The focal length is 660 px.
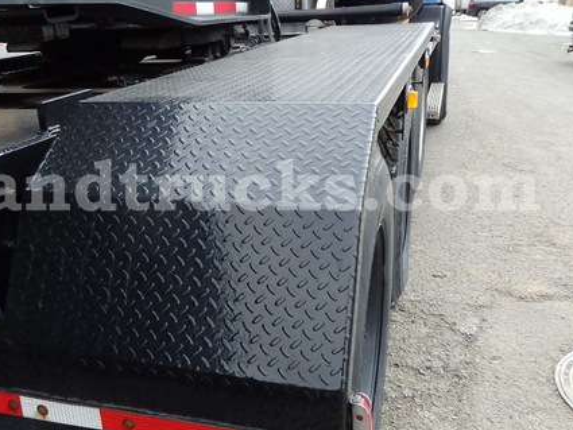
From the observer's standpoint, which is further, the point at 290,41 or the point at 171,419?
the point at 290,41

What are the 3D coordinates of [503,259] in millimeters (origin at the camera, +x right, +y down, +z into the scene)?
(1425, 292, 4440)

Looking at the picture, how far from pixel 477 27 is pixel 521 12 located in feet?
8.88

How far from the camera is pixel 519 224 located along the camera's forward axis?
5.13 metres

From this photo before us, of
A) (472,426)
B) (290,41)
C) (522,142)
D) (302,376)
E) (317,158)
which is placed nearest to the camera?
(302,376)

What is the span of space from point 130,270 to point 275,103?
0.60 m

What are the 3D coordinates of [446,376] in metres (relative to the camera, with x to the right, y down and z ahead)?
(0.74, 0.74, 3.10)

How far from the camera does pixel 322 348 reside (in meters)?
1.25

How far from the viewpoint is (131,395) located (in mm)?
1357

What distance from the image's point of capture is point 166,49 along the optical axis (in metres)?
3.76

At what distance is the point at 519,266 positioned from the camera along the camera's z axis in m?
4.33

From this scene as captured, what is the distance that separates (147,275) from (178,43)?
2.35m

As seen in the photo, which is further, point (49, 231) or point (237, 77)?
point (237, 77)

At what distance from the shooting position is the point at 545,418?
280cm

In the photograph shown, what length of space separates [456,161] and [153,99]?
5.55 m

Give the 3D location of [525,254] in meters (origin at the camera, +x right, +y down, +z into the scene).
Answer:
(1.59, 0.26, 4.52)

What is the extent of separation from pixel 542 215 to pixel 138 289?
458 centimetres

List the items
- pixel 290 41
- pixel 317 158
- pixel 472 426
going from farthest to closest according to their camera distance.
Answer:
pixel 290 41, pixel 472 426, pixel 317 158

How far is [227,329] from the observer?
1.30 meters

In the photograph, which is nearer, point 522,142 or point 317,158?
point 317,158

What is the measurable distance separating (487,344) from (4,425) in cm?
251

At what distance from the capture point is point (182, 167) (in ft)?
4.85

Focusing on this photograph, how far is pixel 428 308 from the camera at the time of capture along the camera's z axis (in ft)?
12.3
